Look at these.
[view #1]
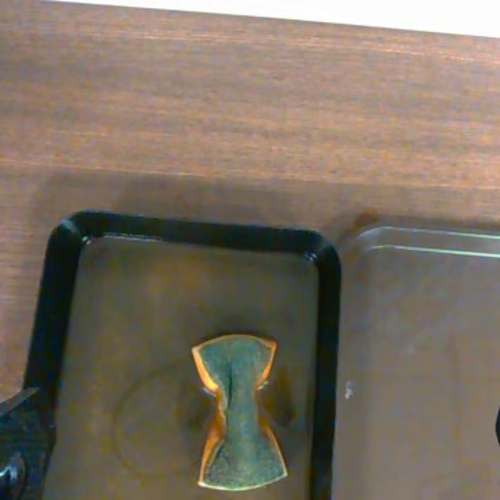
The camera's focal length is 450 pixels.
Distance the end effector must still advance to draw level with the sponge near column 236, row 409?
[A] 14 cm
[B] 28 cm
A
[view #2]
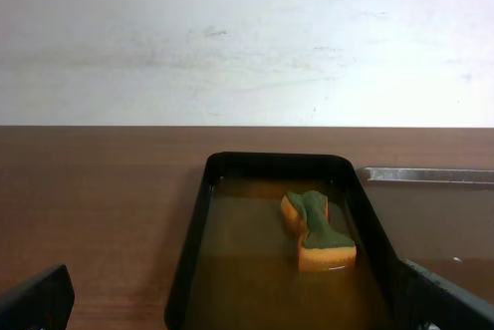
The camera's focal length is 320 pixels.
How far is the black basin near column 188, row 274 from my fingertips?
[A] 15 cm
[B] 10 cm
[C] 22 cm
C
